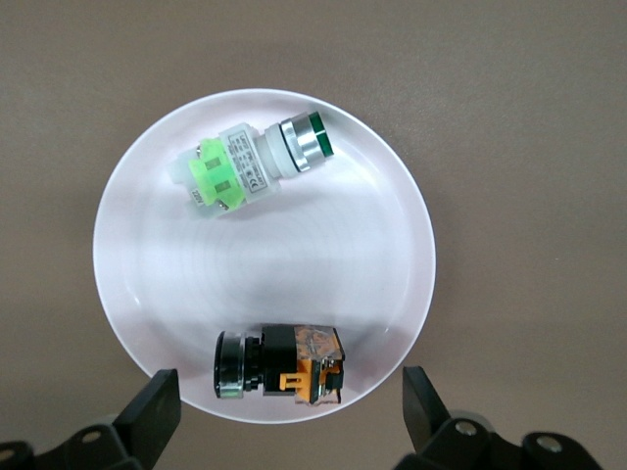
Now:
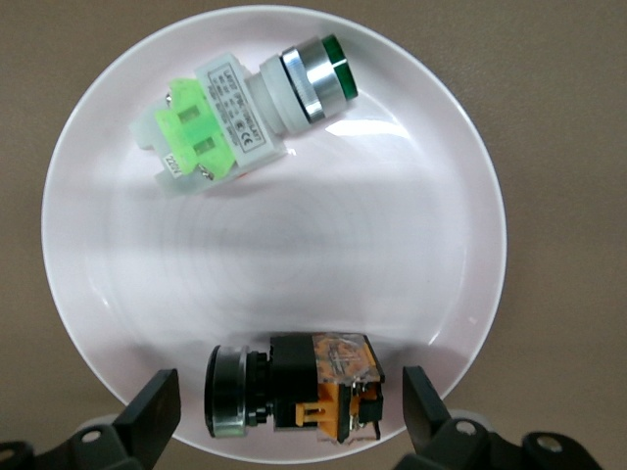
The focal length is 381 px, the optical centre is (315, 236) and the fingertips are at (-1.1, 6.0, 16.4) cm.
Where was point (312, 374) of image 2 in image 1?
[293, 353]
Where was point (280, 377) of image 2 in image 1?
[269, 354]
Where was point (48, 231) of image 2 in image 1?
[98, 240]
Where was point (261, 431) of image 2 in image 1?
[253, 394]
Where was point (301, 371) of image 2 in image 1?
[285, 351]
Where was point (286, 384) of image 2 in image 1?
[273, 360]
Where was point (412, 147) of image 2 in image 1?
[372, 189]
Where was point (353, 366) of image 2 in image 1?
[323, 349]
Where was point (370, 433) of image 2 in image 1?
[334, 398]
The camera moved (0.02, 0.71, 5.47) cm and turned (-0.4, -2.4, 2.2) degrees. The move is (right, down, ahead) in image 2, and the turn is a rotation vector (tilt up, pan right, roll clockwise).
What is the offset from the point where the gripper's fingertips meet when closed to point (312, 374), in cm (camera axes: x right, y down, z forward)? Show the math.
Match in image 1: (293, 353)
Lens distortion: small
Corrected for the turn = (293, 353) rotated by (0.4, 2.4, -2.2) degrees = (313, 350)
Parallax in y = 350 - 374 = -24 px
Pixels from centre = 350 - 236 = 114 px
Depth = (focal length × move down - pixels from centre × move ahead) / parallax = (381 × 0.71 - 114 × 5.47) / (-24) = (270.51 - 623.58) / (-24) = -353.07 / (-24) = 14.7 cm
Right of the camera = (x - centre x) × depth / focal length = (312 - 315) × 14.7 / 381 = -0.1 cm
Down from the camera = (y - centre y) × depth / focal length = (374 - 236) × 14.7 / 381 = 5.3 cm
From the fingertips = (right, down, depth) - fingertips = (-0.1, 5.3, 14.7) - (-1.1, 6.0, 16.4) = (1.0, -0.7, -1.7) cm
Would the fingertips close on that exact spot? yes
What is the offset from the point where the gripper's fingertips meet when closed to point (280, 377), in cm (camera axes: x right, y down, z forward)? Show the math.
Match in image 1: (269, 354)
Lens distortion: small
Corrected for the turn = (269, 354) rotated by (0.4, 2.4, -2.2) degrees = (290, 352)
Parallax in y = 352 - 377 = -25 px
Pixels from centre = 352 - 236 = 116 px
Depth = (focal length × move down - pixels from centre × move ahead) / parallax = (381 × 0.71 - 116 × 5.47) / (-25) = (270.51 - 634.52) / (-25) = -364.01 / (-25) = 14.6 cm
Right of the camera = (x - centre x) × depth / focal length = (280 - 315) × 14.6 / 381 = -1.3 cm
Down from the camera = (y - centre y) × depth / focal length = (377 - 236) × 14.6 / 381 = 5.4 cm
From the fingertips = (right, down, depth) - fingertips = (-1.3, 5.4, 14.6) - (-1.1, 6.0, 16.4) = (-0.2, -0.6, -1.8) cm
Would the fingertips close on that exact spot? yes
